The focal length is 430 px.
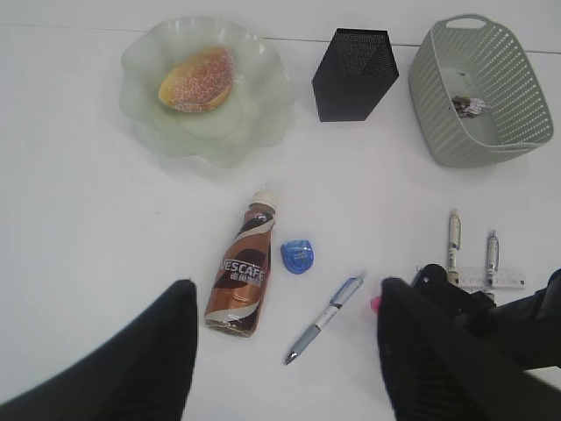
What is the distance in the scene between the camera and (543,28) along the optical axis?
2.618 ft

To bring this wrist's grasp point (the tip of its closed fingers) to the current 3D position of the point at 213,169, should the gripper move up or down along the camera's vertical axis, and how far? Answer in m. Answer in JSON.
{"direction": "up", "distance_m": 0.065}

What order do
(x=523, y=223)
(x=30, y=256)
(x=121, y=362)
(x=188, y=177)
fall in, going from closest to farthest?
(x=121, y=362)
(x=30, y=256)
(x=188, y=177)
(x=523, y=223)

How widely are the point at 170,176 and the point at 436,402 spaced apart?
19.43 inches

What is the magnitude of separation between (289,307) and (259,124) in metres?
0.240

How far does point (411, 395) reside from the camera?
3.77 inches

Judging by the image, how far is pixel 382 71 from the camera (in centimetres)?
57.4

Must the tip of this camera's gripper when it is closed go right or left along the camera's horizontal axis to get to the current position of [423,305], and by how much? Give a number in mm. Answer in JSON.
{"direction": "right", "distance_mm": 31}

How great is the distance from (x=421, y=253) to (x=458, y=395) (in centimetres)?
53.3

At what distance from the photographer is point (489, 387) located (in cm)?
7.0

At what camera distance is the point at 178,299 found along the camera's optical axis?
4.04 inches

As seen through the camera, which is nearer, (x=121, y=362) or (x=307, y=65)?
(x=121, y=362)

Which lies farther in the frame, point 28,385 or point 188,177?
point 188,177

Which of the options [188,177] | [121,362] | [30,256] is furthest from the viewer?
[188,177]

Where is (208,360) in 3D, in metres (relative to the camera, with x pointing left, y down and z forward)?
(0.080, 0.181, 0.474)

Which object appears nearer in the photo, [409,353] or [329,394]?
[409,353]

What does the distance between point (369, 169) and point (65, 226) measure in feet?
1.293

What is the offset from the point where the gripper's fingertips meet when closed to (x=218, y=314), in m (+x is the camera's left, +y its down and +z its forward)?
(0.066, 0.090, 0.322)

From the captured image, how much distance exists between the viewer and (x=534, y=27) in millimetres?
794

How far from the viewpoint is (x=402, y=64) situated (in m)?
0.693

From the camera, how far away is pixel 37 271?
470 millimetres

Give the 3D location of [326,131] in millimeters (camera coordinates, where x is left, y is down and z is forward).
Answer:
(-65, -92, 617)

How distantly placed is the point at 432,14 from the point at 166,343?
2.611ft

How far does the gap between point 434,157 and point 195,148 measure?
348 mm

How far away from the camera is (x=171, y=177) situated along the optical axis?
54.1 centimetres

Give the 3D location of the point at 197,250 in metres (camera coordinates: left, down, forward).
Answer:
(0.100, 0.065, 0.515)

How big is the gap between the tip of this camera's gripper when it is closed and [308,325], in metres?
0.410
